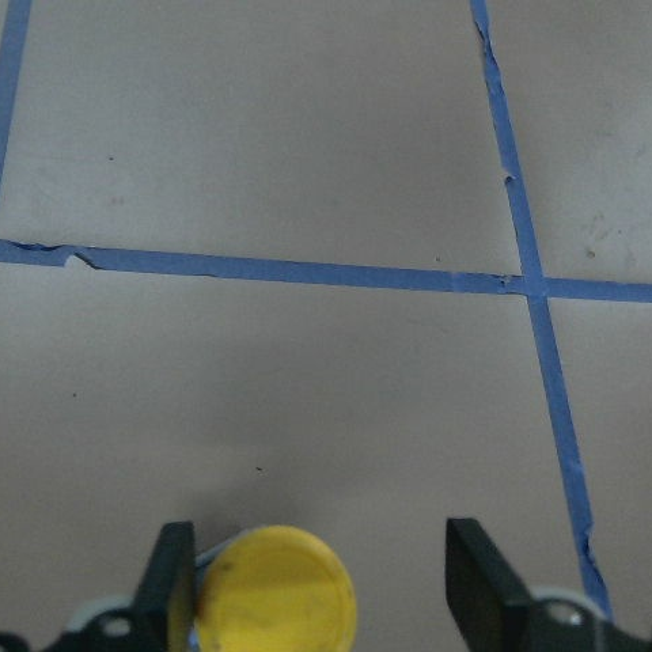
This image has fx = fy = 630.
wrist-cam fingertip alignment to the cap seen at (275,595)	Left: 0.011 m, then down: 0.009 m.
